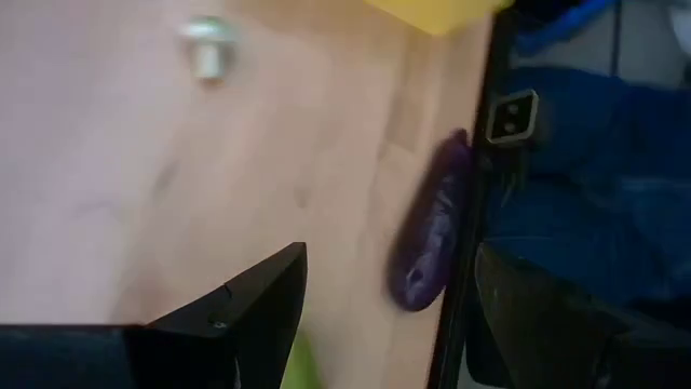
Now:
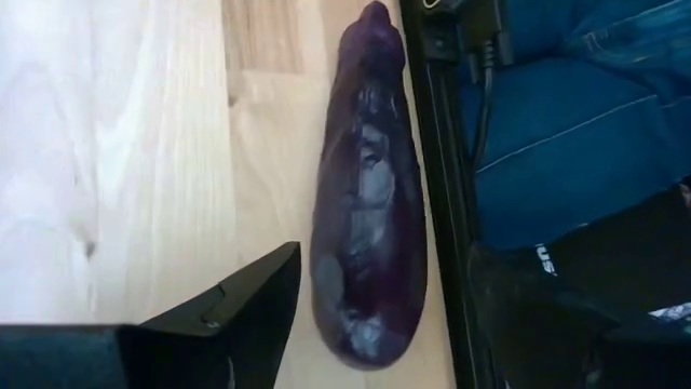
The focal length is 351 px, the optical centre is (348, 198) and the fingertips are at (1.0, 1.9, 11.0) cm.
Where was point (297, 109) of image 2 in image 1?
[407, 170]
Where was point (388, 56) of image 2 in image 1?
[461, 163]
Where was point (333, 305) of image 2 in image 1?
[404, 272]
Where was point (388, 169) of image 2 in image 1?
[448, 220]
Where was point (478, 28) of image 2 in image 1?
[511, 163]
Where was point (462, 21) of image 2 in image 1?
[504, 155]
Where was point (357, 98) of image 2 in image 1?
[441, 180]
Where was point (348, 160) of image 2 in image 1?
[428, 206]
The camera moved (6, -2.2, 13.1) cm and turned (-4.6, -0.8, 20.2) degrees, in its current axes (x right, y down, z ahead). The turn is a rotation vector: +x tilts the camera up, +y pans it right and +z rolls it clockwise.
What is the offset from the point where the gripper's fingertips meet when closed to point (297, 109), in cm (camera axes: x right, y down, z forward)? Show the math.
Same point in image 1: (407, 170)
Lens distortion: small
Corrected for the turn = (407, 170) rotated by (4.6, 0.8, -20.2) degrees = (394, 122)
Parallax in x = 394 - 297 = 97 px
Pixels from centre = 394 - 348 = 46 px
Depth = (focal length × move right - pixels from centre × move ahead) / parallax = (351 × 6 - 46 × 13.1) / 97 = (2106 - 602.6) / 97 = 1503.4 / 97 = 15.5 cm
Right of the camera = (x - centre x) × depth / focal length = (297 - 348) × 15.5 / 351 = -2.3 cm
Down from the camera = (y - centre y) × depth / focal length = (109 - 198) × 15.5 / 351 = -3.9 cm
Offset = (right, down, depth) - fingertips = (-2.3, -3.9, 15.5) - (1.0, 1.9, 11.0) = (-3.3, -5.8, 4.5) cm
Is that point where the fingertips would close? no
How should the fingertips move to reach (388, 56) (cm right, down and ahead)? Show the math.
Same point in image 1: (461, 163)
Lens distortion: small
Corrected for the turn = (461, 163) rotated by (4.6, 0.8, -20.2) degrees = (444, 96)
Parallax in x = 444 - 388 = 56 px
Pixels from centre = 444 - 348 = 96 px
Depth = (focal length × move right - pixels from centre × move ahead) / parallax = (351 × 6 - 96 × 13.1) / 56 = (2106 - 1257.6) / 56 = 848.4 / 56 = 15.2 cm
Right of the camera = (x - centre x) × depth / focal length = (388 - 348) × 15.2 / 351 = 1.7 cm
Down from the camera = (y - centre y) × depth / focal length = (56 - 198) × 15.2 / 351 = -6.1 cm
Offset = (right, down, depth) - fingertips = (1.7, -6.1, 15.2) - (1.0, 1.9, 11.0) = (0.7, -8.0, 4.2) cm
Is that point where the fingertips would close? no
